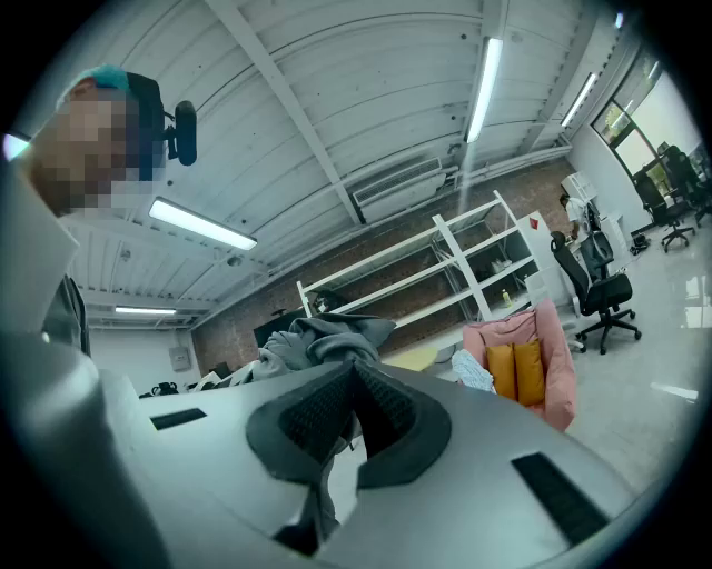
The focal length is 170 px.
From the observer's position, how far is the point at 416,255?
8.213 feet

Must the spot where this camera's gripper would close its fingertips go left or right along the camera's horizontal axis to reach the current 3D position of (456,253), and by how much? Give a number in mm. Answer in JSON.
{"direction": "right", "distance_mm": 1179}

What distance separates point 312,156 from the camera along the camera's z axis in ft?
4.841

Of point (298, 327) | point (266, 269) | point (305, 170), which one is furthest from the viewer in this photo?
point (266, 269)

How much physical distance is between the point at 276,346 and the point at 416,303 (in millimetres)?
2467

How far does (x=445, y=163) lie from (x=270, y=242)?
311.8 cm

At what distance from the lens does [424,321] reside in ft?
7.785

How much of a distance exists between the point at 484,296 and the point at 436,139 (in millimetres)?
2326

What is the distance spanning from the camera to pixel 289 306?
295.3cm

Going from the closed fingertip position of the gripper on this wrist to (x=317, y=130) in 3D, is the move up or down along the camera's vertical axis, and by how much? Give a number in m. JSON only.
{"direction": "up", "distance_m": 1.473}

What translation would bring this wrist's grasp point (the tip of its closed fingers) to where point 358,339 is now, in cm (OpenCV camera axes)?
(1.1, 1.9, 9.9)

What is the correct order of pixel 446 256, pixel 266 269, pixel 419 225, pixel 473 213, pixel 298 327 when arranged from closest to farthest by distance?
pixel 298 327 < pixel 473 213 < pixel 446 256 < pixel 419 225 < pixel 266 269

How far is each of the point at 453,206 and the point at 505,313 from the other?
1.879 m

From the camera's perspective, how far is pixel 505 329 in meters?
0.846

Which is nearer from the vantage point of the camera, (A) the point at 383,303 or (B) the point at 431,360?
(B) the point at 431,360

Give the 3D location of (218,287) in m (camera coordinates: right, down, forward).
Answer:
(-3.010, 0.106, 3.111)

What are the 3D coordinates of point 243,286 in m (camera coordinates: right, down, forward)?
(-2.426, 0.080, 3.248)

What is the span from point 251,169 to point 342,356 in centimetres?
194.6

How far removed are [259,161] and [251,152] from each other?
0.123 m

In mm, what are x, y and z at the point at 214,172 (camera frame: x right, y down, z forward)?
(-1350, -1051, 1152)

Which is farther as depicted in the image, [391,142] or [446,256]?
[446,256]

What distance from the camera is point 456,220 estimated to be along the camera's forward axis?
182.2 centimetres

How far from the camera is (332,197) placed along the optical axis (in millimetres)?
2201

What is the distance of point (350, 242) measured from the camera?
281.5 cm

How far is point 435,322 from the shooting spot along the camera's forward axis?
7.628 ft

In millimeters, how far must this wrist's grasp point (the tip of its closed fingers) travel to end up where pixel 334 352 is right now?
91

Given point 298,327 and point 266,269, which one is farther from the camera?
point 266,269
